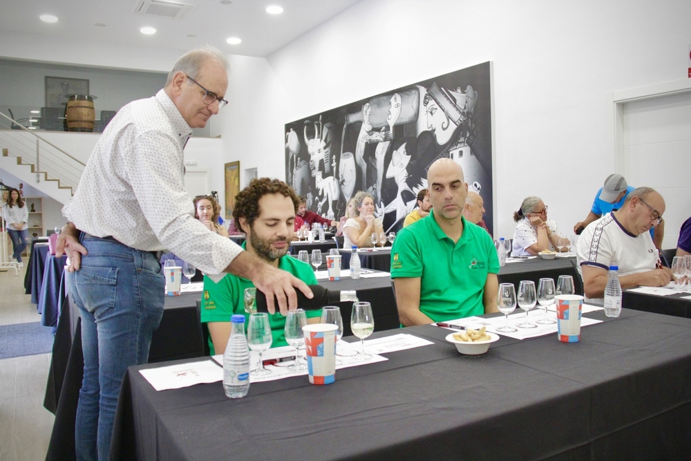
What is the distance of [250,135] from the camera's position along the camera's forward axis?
1212 centimetres

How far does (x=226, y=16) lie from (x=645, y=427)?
8877mm

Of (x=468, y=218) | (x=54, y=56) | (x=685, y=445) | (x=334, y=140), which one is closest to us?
(x=685, y=445)

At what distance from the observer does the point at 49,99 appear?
1390cm

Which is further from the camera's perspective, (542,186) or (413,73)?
(413,73)

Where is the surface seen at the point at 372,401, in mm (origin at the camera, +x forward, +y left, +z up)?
(1235, -62, -391)

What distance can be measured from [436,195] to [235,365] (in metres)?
1.46

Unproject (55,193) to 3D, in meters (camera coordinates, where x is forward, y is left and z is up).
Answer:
(11.32, 6.06, 0.78)

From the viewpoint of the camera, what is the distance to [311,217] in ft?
28.1

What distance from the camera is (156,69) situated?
13.0 m

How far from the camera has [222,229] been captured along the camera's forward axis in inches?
204

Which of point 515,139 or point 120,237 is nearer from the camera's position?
point 120,237

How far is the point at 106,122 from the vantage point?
13.4 m

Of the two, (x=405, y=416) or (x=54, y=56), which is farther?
(x=54, y=56)

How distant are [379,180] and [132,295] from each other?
641cm

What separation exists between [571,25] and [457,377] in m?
5.10

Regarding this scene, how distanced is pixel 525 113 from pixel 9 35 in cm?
1111

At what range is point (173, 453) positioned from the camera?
104 cm

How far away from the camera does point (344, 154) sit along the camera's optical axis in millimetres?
8812

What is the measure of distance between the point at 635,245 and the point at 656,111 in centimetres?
255

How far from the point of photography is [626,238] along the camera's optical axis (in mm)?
2984

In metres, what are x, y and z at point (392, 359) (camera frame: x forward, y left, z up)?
(1.58, -0.14, -0.38)

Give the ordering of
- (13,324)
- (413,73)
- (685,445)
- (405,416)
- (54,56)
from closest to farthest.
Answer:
(405,416)
(685,445)
(13,324)
(413,73)
(54,56)
